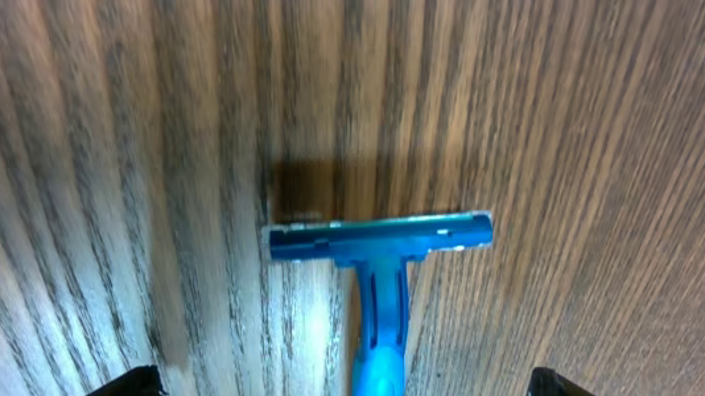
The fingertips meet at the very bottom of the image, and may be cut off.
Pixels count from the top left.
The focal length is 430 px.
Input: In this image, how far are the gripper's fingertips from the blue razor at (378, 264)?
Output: roughly 34 millimeters
